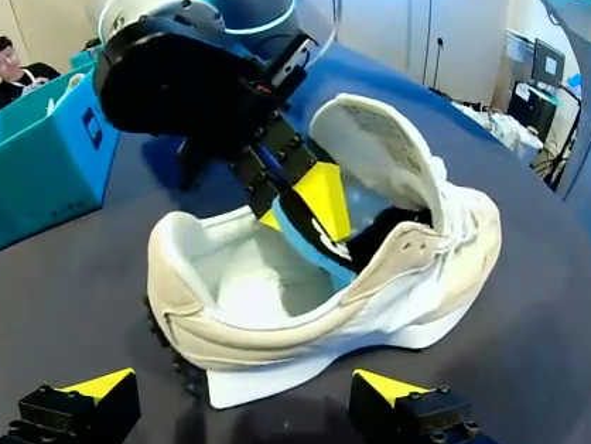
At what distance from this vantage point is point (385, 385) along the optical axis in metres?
0.08

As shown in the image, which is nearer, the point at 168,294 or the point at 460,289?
the point at 168,294

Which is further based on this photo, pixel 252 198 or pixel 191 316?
pixel 252 198

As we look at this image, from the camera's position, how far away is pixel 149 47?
0.11 meters

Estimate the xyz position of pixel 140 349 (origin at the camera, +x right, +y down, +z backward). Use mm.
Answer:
(-118, 98, -193)

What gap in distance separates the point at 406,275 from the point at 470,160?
0.34 m

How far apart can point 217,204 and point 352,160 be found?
186mm

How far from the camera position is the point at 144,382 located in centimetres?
17.5

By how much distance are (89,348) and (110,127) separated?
0.37 meters

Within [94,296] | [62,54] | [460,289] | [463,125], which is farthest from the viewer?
[62,54]

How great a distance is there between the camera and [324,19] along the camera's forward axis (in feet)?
5.66

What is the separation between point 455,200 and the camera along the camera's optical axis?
18.5 cm

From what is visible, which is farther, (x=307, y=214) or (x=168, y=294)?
(x=307, y=214)

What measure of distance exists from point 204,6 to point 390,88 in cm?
47.3

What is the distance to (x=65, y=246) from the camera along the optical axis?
27.2 cm

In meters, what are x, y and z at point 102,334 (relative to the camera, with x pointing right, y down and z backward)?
(-0.161, 0.092, -0.200)

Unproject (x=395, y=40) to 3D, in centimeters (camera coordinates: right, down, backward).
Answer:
(81.1, -139.9, -190.1)

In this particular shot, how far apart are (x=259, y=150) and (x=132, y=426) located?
152 mm

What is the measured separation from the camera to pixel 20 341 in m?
0.18

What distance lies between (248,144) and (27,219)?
0.33m

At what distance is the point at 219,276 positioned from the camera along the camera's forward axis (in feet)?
0.55

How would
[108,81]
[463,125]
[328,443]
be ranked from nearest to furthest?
1. [108,81]
2. [328,443]
3. [463,125]

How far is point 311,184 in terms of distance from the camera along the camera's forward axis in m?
0.15
